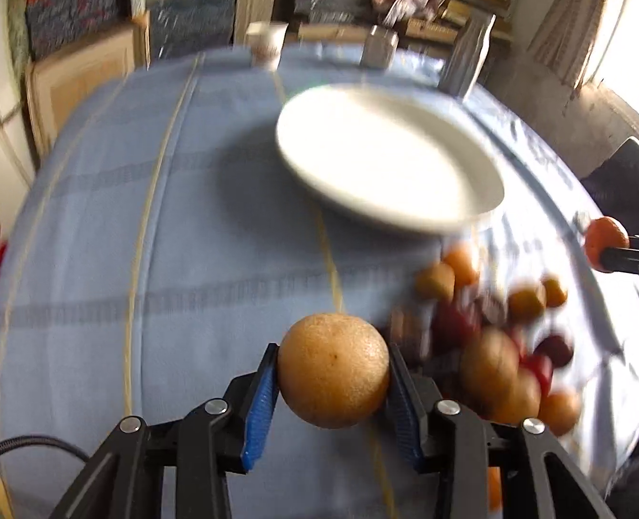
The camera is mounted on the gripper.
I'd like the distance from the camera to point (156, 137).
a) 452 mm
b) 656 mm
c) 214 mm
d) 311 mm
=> d
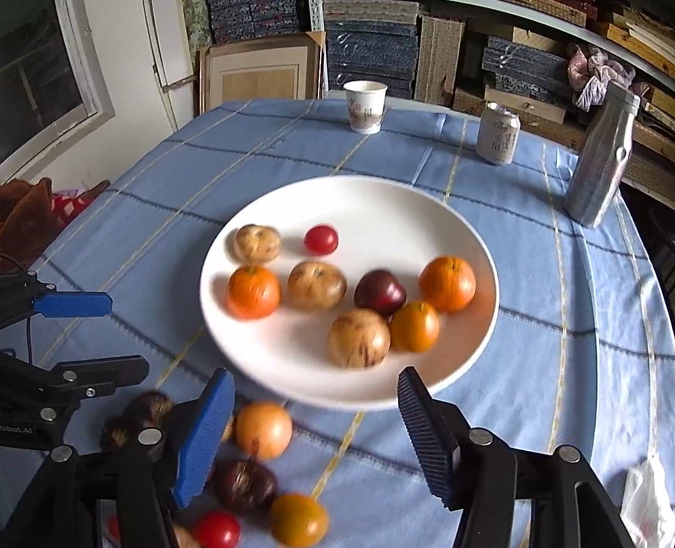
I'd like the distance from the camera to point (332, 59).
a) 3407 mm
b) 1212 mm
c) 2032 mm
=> b
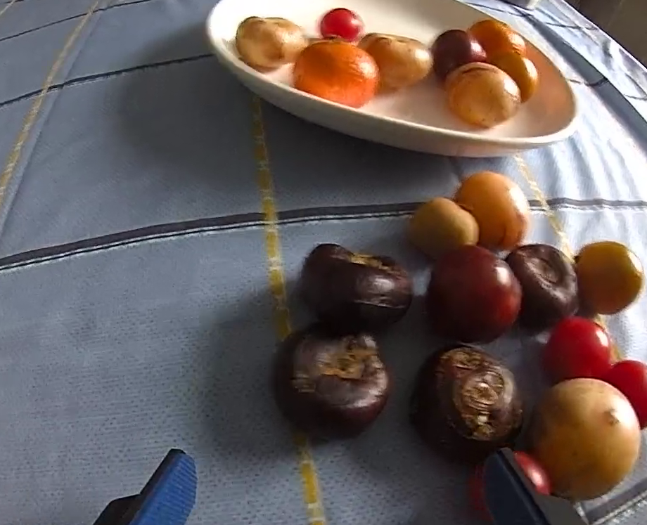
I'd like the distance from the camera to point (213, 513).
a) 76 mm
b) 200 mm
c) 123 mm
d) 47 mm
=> c
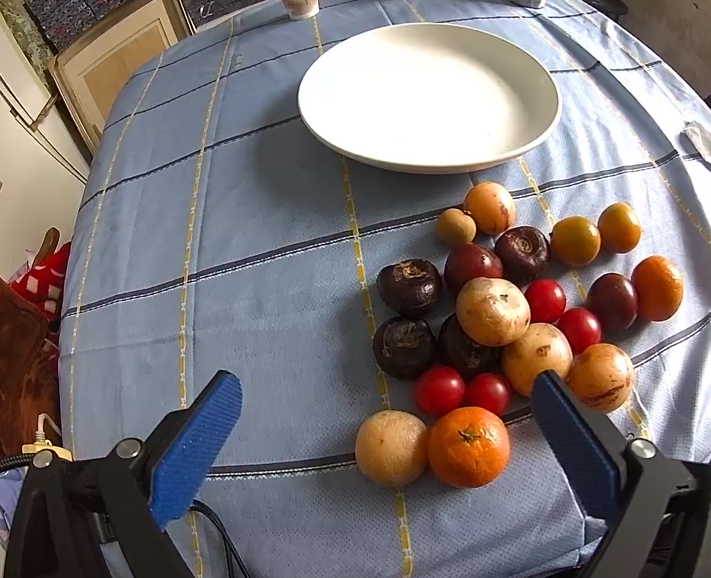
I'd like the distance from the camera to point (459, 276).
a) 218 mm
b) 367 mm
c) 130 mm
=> a
